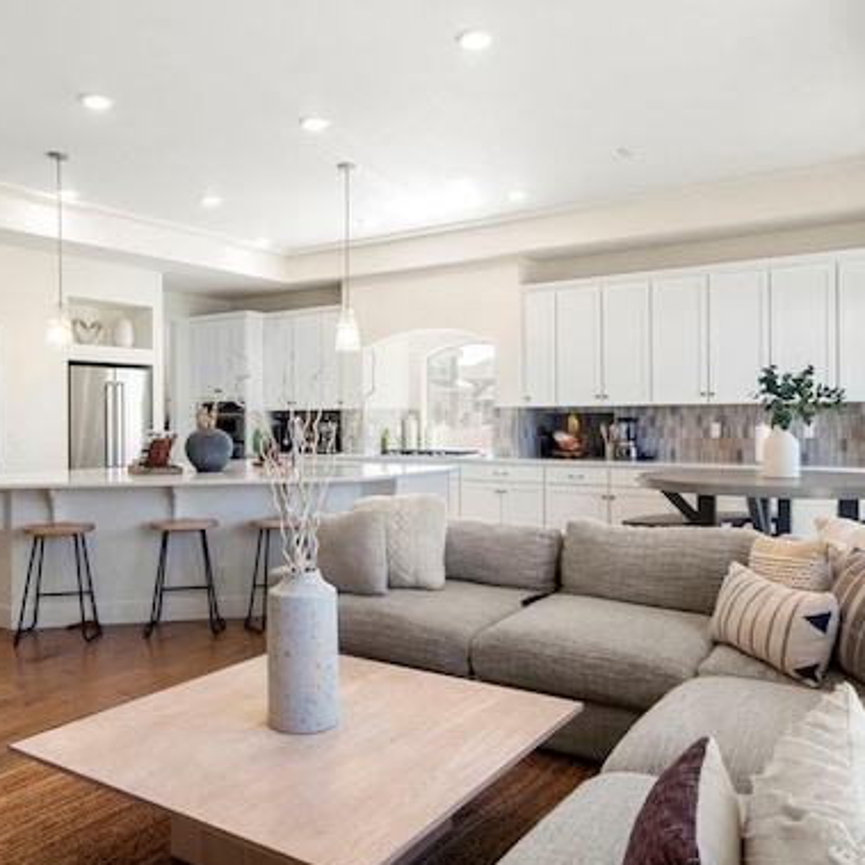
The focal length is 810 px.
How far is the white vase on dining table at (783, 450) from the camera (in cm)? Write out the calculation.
Opposite edges: (780, 427), (780, 478)
True size: about 28.8 cm
Apparent size = 478 - 427 = 51 px
Depth = focal length * true size / apparent size = 810 * 28.8 / 51 = 457.4 cm
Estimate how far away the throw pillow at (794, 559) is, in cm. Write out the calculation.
Opposite edges: (748, 557), (832, 567)
True size: about 29.9 cm
Apparent size = sqrt((832 - 748)^2 + (567 - 557)^2) = 85 px
Depth = focal length * true size / apparent size = 810 * 29.9 / 85 = 284.9 cm
